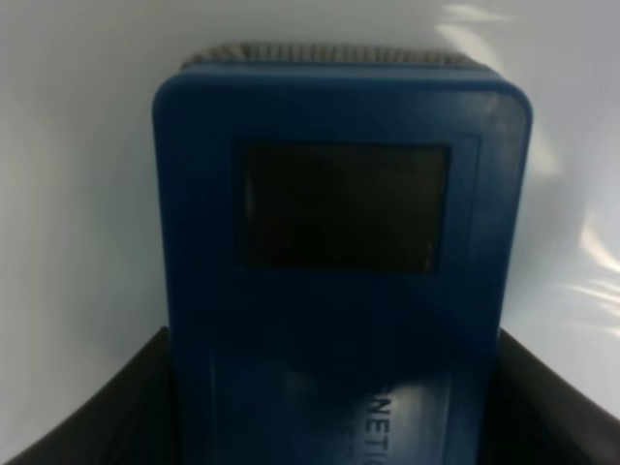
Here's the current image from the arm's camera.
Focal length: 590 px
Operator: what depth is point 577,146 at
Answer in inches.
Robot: Maybe 4.6 inches.
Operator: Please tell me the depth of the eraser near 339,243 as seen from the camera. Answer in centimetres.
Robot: The eraser near 339,243 sits about 9.2 centimetres away.
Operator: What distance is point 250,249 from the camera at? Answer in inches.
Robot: Around 3.6 inches.
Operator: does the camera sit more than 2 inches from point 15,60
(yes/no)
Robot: Yes
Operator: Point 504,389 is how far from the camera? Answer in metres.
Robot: Around 0.096 metres.
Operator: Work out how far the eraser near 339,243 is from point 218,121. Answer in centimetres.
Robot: Around 2.6 centimetres.
